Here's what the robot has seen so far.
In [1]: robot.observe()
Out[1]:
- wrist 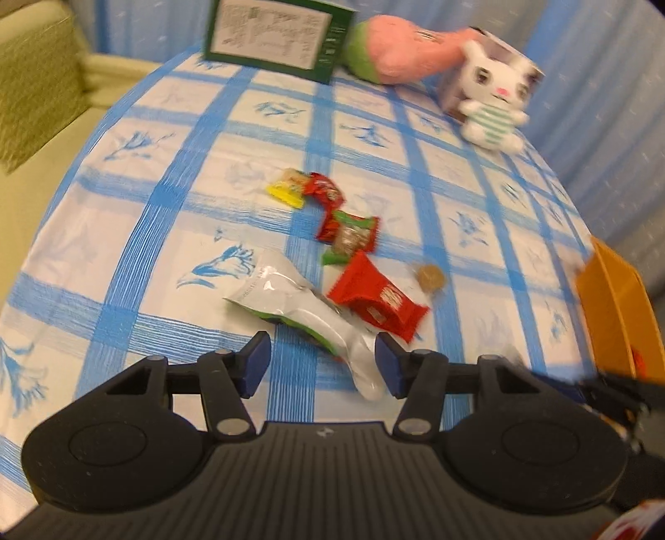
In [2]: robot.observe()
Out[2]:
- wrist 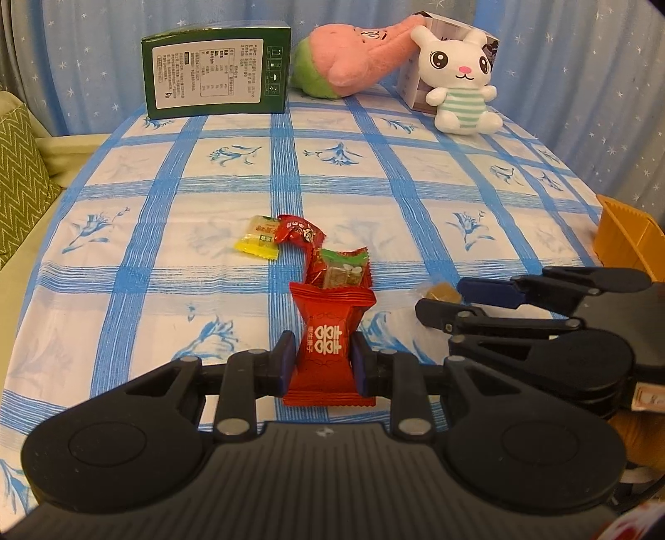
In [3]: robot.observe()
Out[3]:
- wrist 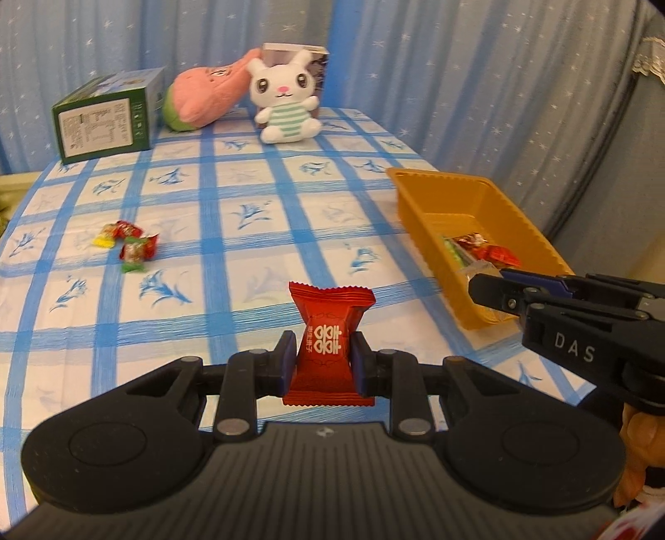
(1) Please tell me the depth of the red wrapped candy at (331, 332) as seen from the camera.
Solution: I'd estimate 13.9cm.
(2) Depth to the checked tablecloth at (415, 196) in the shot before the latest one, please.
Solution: Maybe 30.0cm.
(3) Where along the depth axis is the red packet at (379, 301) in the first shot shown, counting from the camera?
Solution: 19.3cm or so.
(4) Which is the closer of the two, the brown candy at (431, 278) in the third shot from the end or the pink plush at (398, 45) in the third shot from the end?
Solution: It looks like the brown candy is nearer.
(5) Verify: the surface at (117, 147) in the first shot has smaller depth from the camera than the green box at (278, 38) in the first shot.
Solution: Yes
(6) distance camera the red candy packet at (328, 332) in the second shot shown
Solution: Roughly 13.8cm from the viewpoint.
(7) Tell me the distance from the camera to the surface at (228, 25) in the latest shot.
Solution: 63.9cm or so.
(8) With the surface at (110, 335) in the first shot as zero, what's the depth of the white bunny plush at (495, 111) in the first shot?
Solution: It's 24.8cm deeper.
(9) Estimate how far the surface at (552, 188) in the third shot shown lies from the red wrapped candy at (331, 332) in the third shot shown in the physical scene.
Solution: About 133.2cm.
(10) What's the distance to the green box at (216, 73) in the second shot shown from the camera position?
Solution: It's 33.6cm away.
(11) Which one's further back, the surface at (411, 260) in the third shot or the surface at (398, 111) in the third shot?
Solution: The surface at (398, 111) in the third shot, it's more distant.
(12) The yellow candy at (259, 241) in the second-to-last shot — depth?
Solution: 22.2cm or so.
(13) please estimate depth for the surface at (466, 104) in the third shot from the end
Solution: Roughly 41.6cm.
